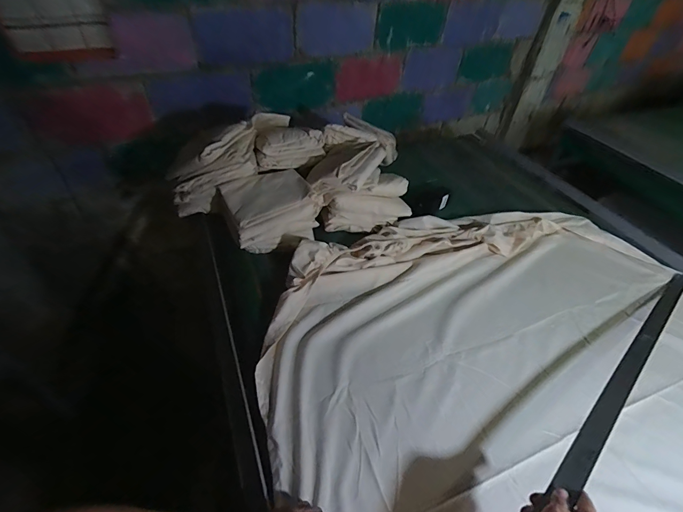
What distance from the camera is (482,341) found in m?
0.80

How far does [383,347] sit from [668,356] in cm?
65.4

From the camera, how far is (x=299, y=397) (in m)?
0.69

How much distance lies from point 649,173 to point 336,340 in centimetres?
212.1

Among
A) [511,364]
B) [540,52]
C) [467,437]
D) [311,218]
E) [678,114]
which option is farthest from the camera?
[540,52]

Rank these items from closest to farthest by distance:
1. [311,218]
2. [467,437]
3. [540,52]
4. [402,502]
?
[402,502]
[467,437]
[311,218]
[540,52]

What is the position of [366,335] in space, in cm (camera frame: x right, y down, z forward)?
(5.7, 18.1, 79.6)

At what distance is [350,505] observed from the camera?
562mm

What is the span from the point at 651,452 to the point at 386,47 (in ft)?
6.00

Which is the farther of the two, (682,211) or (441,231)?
(682,211)

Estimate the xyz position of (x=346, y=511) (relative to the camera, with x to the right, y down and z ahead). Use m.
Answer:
(0.007, 0.407, 0.556)

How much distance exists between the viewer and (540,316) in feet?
2.85

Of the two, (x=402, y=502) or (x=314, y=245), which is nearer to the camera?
(x=402, y=502)

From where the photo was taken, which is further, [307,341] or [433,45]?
[433,45]

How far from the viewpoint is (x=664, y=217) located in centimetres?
194.4

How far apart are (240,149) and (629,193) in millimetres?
2230

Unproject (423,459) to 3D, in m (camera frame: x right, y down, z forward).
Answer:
(0.145, 0.361, 0.621)

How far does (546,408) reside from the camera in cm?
69.9

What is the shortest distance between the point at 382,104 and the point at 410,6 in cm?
45.3

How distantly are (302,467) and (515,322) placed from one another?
23.09 inches

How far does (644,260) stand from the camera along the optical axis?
1.07 metres

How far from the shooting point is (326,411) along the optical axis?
2.208 feet

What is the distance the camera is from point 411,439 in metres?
0.64
